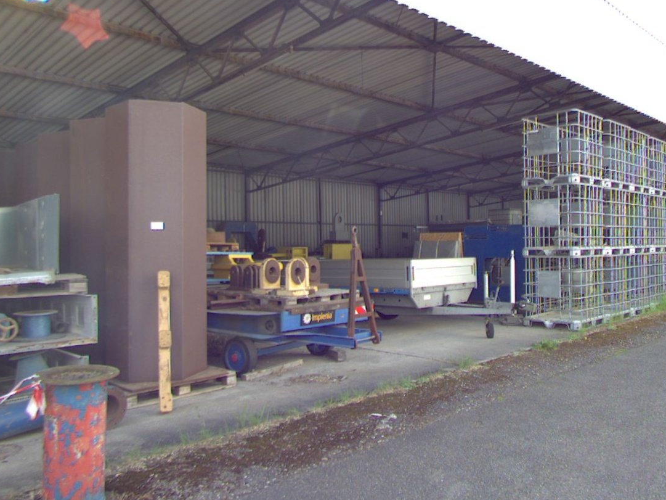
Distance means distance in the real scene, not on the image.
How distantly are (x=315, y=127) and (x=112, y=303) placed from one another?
503 inches

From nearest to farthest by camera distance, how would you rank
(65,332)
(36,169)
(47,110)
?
(65,332)
(36,169)
(47,110)

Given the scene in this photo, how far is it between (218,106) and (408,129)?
6.65 m

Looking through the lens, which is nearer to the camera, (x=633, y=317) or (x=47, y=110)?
(x=633, y=317)

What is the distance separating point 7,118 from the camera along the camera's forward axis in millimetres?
14939

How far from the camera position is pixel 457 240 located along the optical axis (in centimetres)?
1361

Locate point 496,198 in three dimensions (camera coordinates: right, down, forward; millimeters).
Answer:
(9584, -2918, 35498)

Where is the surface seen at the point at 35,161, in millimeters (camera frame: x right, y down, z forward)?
(-3508, -1015, 7296)

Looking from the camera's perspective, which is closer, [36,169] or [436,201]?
[36,169]

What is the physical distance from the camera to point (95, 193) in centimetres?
638

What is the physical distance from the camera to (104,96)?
1398 centimetres

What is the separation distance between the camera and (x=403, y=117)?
17734mm

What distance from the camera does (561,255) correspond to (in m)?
11.5

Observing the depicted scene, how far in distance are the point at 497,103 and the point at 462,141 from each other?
177 inches

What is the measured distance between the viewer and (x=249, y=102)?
15.1 meters

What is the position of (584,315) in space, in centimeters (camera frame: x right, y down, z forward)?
(429, 106, 1033)

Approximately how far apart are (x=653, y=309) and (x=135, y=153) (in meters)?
10.2

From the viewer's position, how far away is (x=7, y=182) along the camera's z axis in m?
8.50

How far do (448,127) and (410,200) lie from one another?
34.4ft

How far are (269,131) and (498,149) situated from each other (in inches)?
387

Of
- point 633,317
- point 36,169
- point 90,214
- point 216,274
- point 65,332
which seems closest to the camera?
point 65,332

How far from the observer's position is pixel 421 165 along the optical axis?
1003 inches
